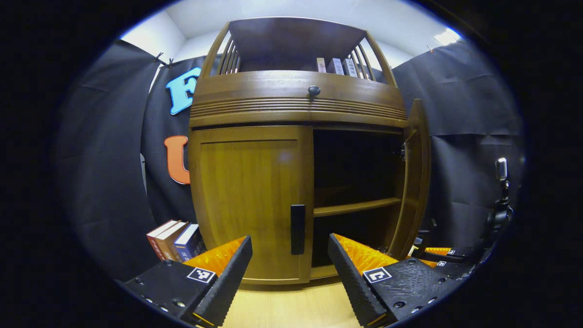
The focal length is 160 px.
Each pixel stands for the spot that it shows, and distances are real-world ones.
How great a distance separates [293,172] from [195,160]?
0.702 ft

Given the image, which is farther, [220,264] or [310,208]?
[310,208]

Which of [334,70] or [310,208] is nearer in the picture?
[310,208]

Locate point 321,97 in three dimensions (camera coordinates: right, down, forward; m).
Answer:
(0.063, -0.163, 0.308)

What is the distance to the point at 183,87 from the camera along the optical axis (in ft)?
2.238

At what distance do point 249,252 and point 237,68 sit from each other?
859mm

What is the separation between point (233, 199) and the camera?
313 millimetres

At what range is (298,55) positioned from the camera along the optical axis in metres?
0.650

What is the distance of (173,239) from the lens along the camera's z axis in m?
0.319

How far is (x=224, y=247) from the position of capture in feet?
0.352

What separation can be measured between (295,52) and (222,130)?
2.245 ft

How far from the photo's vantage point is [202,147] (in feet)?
0.965

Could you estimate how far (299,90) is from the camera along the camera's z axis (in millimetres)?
304

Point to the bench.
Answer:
[287, 311]

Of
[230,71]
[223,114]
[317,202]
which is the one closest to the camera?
[223,114]

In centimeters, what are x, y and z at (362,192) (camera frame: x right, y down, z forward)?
(24.3, 10.9, 48.6)

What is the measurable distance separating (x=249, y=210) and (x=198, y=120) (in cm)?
24.9

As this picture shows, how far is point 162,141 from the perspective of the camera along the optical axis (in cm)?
65.4
